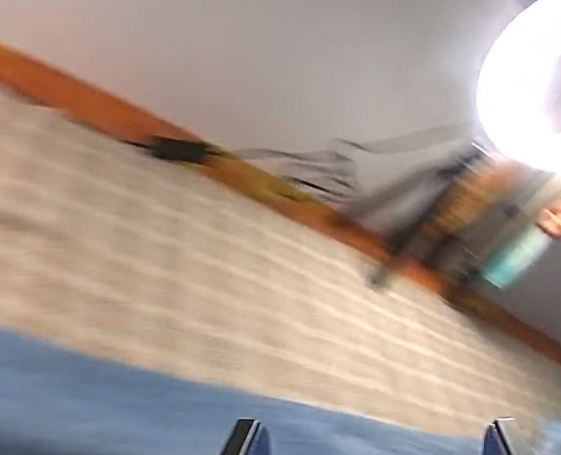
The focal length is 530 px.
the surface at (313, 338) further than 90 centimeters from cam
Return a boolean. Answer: false
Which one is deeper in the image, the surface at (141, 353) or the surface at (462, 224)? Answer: the surface at (462, 224)
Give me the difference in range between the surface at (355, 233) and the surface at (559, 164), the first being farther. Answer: 11.1 centimeters
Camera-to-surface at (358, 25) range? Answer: 51.5 centimeters
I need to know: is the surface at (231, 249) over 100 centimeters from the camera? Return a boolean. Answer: false
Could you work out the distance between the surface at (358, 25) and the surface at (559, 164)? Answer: 26.6 centimeters
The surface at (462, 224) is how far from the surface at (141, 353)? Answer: 49.3 centimeters
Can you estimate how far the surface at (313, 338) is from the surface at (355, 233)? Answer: 22.5 centimeters
